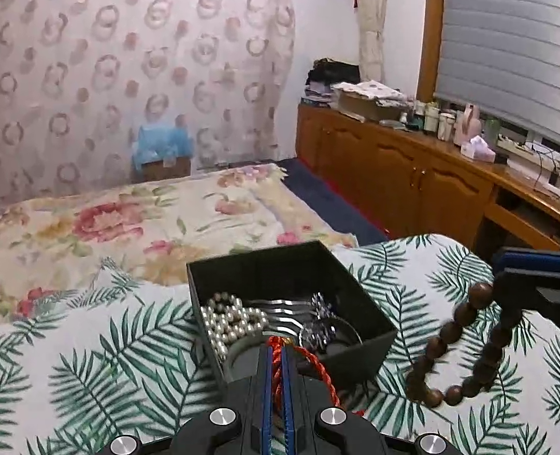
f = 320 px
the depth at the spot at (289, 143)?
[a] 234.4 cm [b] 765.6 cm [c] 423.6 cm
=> [a] 234.4 cm
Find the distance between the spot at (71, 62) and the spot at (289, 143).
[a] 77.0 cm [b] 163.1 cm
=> [b] 163.1 cm
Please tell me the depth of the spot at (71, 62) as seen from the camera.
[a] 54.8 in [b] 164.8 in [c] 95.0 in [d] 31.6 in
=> [a] 54.8 in
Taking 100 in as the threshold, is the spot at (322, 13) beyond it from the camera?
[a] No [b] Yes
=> [a] No
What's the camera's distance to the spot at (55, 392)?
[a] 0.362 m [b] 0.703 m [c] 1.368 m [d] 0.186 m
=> [d] 0.186 m
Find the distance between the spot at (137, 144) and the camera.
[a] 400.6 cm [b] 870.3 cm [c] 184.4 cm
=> [c] 184.4 cm
